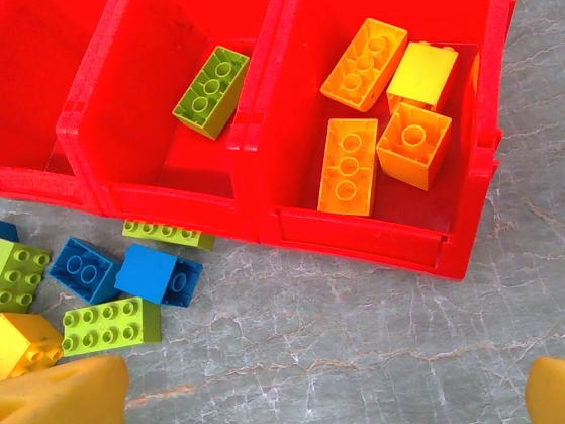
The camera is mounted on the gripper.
If the blue brick at column 154, row 275 and the orange-yellow studded plastic brick at column 360, row 76 were both pushed rightward across the camera's view, which of the blue brick at column 154, row 275 or the orange-yellow studded plastic brick at column 360, row 76 would be in the lead?
Answer:
the orange-yellow studded plastic brick
If you flipped this picture across its vertical axis, on which side of the orange-yellow studded plastic brick at column 360, row 76 would the blue brick at column 154, row 275 be: left or right?
Answer:
right
